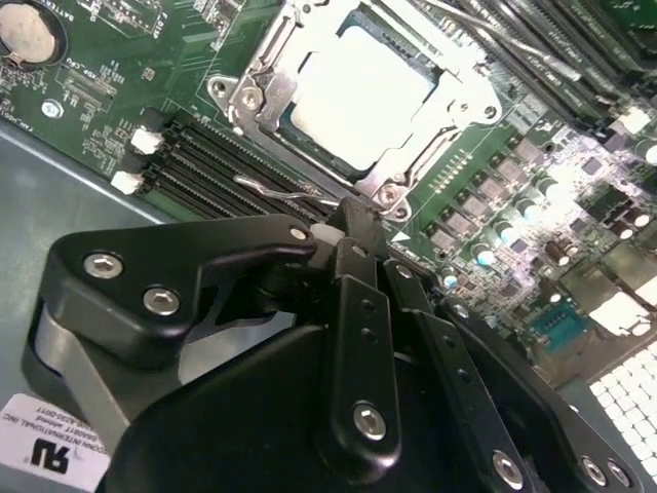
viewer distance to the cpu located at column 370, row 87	16 cm
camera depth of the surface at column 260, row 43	15 cm
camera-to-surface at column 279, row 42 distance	15 cm
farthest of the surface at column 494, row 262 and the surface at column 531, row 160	The surface at column 494, row 262
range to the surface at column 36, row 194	17 cm
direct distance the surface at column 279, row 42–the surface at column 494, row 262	14 cm
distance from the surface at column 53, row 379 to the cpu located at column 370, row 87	14 cm
